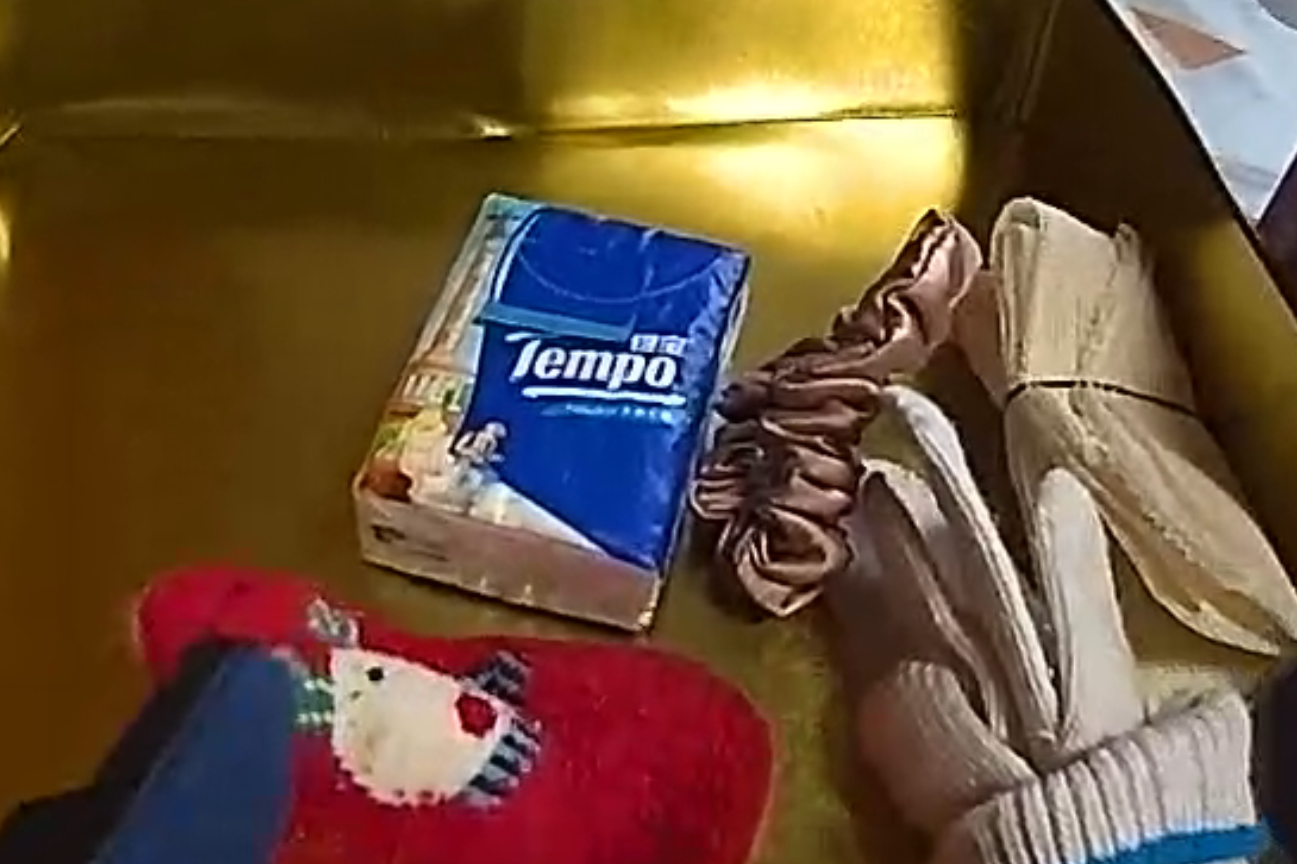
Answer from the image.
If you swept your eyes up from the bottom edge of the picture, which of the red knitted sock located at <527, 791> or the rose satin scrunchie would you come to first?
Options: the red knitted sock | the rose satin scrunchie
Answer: the red knitted sock
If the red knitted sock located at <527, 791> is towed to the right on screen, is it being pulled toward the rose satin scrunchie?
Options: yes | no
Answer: yes
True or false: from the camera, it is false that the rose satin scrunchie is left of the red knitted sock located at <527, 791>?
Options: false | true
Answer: true
